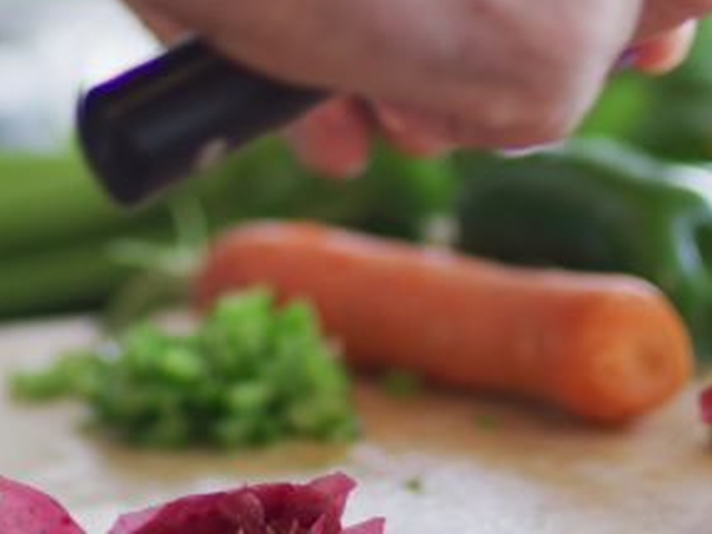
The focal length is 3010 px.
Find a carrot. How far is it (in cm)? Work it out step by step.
Pixel: (468, 317)
Endpoints: (211, 253), (690, 372)
Apparent size = √((690 − 211)² + (372 − 253)²) = 494 px
Real size ≈ 14.9 cm
Depth = focal length × real size / apparent size = 3010 × 14.9 / 494 = 90.8 cm
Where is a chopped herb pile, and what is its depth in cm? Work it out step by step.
Pixel: (211, 379)
Endpoints: (11, 384), (347, 377)
Apparent size = √((347 − 11)² + (384 − 377)²) = 336 px
Real size ≈ 9.7 cm
Depth = focal length × real size / apparent size = 3010 × 9.7 / 336 = 86.9 cm
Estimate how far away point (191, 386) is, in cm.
86.6
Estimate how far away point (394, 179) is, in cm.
106.4
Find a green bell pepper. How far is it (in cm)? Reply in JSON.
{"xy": [639, 231], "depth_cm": 92.6}
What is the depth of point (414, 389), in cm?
92.2
